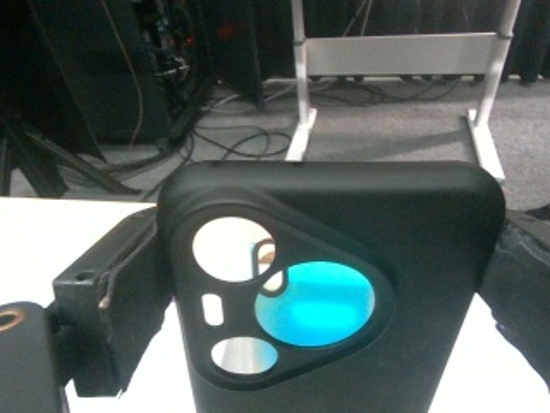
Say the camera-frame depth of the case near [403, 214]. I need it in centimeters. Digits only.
7.8
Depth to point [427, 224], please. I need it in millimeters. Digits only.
79
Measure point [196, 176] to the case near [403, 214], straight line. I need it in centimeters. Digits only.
4.4
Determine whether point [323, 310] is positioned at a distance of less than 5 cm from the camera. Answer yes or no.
no
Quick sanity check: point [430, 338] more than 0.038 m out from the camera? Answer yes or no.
yes
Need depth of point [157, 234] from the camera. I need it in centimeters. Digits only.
8.5
